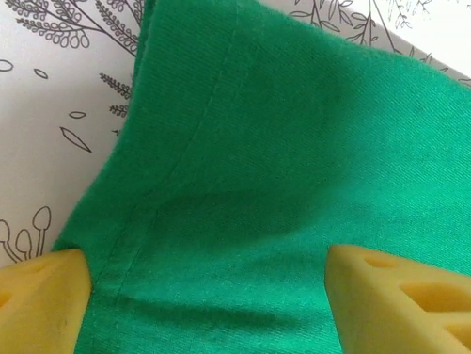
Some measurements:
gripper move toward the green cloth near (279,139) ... right by 2.0 cm, up by 2.7 cm, forward by 1.7 cm
